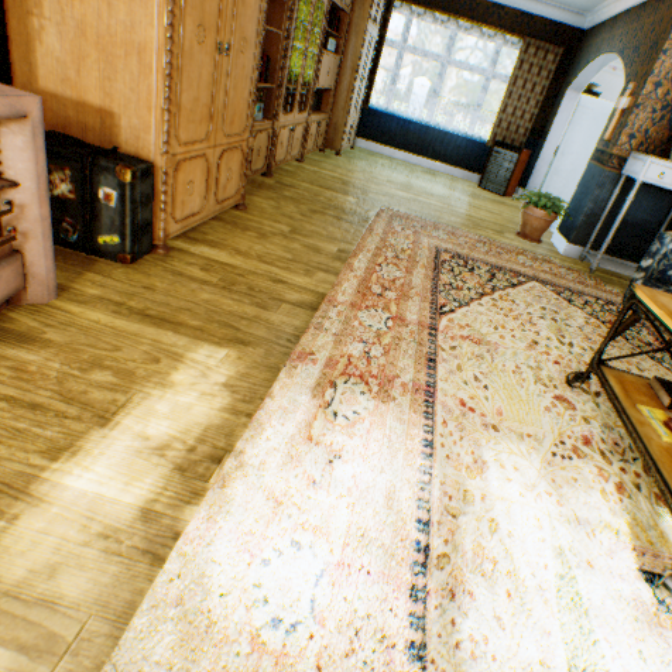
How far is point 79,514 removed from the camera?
1409 mm

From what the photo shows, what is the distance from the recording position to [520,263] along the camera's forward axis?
15.4 feet

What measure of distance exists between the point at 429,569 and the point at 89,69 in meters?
2.93

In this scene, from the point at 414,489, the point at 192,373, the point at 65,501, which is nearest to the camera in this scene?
the point at 65,501

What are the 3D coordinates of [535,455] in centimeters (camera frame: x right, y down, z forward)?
(92, 55, 200)

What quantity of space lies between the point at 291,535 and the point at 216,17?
2933mm

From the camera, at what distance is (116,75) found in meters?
2.53

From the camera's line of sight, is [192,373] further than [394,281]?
No

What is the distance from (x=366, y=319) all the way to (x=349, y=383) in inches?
27.1

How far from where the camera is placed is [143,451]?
165cm

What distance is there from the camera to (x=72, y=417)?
172cm

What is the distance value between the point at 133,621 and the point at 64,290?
5.80ft

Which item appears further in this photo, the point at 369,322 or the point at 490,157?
the point at 490,157

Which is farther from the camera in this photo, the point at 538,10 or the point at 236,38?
the point at 538,10

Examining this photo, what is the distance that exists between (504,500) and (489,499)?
0.24ft

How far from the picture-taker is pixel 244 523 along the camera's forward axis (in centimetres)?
144

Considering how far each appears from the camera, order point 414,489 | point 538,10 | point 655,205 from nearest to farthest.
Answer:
point 414,489
point 655,205
point 538,10

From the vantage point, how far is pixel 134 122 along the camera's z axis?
8.61 feet

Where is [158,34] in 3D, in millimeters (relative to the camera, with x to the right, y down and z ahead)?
(-890, -1542, 2385)

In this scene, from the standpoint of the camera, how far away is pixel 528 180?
8.58m

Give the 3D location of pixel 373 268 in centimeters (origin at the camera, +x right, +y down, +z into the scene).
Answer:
(31, -53, 353)

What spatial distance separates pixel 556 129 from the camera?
26.5 feet

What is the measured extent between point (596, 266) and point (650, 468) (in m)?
3.99
